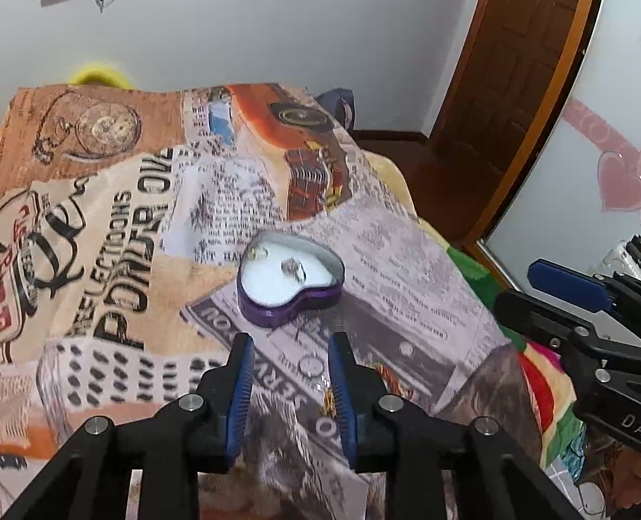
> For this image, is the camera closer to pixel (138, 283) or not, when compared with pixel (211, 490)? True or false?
false
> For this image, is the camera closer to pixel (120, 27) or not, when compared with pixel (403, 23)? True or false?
true
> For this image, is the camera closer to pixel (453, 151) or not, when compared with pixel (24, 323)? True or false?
false
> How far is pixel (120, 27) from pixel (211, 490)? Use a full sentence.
The distance from pixel (120, 27) to pixel (211, 490) is 141.4 cm.
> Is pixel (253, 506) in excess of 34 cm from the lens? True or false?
false
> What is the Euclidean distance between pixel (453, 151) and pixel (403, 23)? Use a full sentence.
In the real scene, pixel (453, 151) and pixel (403, 23) are separated by 90.5 cm, point to point.
